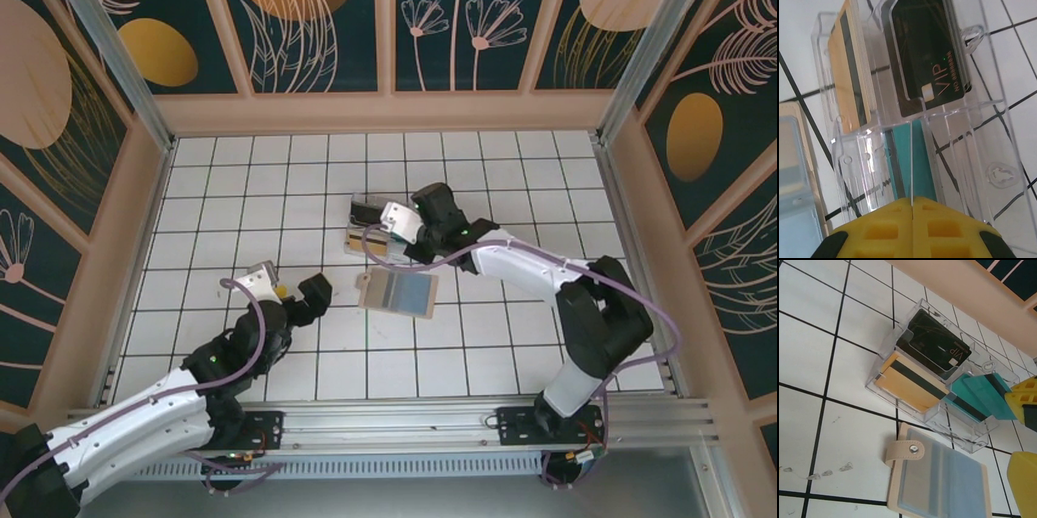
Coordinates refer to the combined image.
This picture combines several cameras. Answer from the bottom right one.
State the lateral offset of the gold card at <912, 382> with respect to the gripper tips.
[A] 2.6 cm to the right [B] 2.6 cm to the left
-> A
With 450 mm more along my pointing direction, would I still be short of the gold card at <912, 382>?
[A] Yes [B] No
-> B
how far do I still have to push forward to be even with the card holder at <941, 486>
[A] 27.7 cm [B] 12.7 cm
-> B
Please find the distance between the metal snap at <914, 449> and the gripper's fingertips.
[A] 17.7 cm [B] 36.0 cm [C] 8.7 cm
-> A
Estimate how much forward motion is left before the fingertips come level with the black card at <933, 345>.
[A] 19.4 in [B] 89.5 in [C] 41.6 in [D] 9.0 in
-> D
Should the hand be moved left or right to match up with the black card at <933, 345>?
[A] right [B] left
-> A
